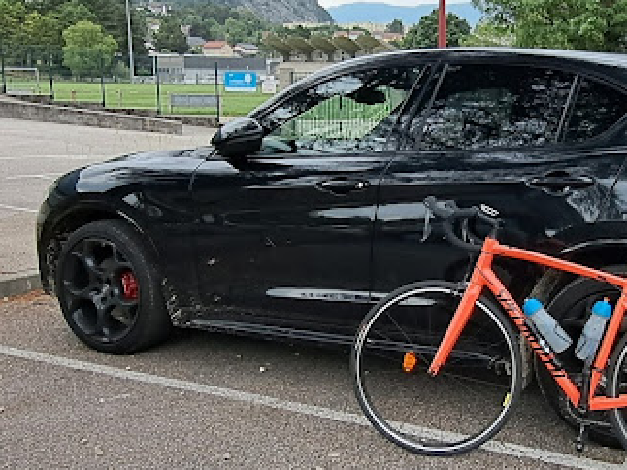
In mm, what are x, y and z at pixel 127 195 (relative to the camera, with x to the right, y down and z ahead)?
(-947, -214, 4396)

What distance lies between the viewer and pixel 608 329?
288 cm

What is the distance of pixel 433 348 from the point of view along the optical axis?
3379 mm

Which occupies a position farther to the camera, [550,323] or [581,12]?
[581,12]

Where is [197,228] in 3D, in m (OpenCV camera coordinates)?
(-0.56, -0.04, 4.15)

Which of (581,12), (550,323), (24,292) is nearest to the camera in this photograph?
(550,323)

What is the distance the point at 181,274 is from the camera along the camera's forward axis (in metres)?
4.28

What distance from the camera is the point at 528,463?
3089 millimetres

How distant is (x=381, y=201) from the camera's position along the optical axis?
11.6 feet

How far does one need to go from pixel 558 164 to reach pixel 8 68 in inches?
1584

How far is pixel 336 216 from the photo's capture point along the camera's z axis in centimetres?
366

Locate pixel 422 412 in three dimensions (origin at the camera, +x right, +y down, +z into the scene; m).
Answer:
(0.51, 0.82, 3.59)

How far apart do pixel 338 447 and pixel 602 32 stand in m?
23.3

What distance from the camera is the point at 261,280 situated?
3988mm

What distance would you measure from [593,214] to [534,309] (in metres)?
0.45

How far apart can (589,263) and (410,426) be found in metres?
1.09

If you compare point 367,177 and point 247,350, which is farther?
point 247,350

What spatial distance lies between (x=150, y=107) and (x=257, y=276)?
30.7 metres

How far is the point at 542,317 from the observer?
9.94ft

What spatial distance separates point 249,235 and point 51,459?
1.26 m

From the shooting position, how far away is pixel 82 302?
15.5ft

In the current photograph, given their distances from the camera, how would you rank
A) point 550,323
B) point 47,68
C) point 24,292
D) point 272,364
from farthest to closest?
point 47,68 → point 24,292 → point 272,364 → point 550,323
